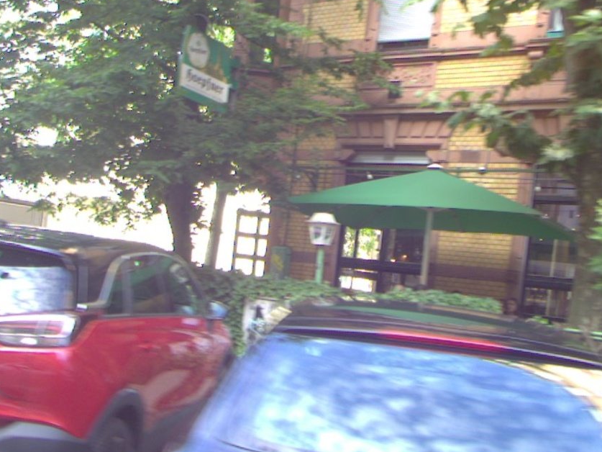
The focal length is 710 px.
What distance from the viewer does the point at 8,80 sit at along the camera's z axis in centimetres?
813

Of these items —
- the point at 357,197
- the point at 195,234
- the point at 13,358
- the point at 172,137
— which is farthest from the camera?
the point at 195,234

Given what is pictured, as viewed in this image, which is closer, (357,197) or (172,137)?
(172,137)

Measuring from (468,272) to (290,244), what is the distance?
11.5 feet

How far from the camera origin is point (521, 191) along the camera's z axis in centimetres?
1139

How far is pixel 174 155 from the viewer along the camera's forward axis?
869 centimetres

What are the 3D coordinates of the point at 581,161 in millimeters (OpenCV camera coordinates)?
(3130, -674, 7985)

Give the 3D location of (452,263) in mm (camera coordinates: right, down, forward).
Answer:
(2537, 617, 11886)

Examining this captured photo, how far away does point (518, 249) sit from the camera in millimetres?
11310

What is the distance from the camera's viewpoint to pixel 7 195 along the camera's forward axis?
9.18 metres

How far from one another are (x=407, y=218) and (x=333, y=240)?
10.7 feet

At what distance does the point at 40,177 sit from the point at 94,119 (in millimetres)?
1345

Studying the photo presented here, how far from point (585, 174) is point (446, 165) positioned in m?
4.21

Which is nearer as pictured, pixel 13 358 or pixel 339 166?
pixel 13 358

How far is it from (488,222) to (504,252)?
687 millimetres

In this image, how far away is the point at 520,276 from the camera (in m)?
11.2

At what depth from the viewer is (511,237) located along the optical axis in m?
11.4

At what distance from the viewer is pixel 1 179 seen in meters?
10.2

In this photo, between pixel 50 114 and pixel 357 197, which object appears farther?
pixel 357 197

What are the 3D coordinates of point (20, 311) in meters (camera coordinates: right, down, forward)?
(-1.33, 0.39, 3.36)

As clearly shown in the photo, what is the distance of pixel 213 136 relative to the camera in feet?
29.2

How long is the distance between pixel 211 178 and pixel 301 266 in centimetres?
385

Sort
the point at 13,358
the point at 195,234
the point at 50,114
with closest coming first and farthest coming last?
the point at 13,358, the point at 50,114, the point at 195,234
